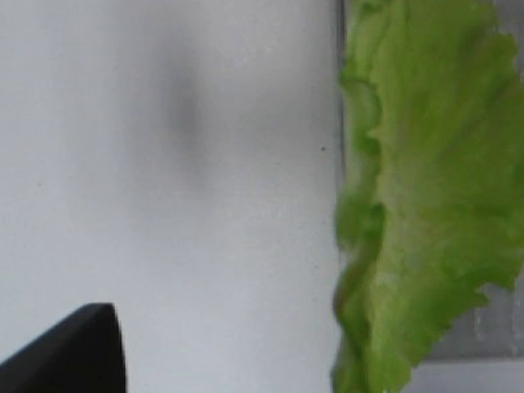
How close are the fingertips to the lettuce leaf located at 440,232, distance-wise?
56mm
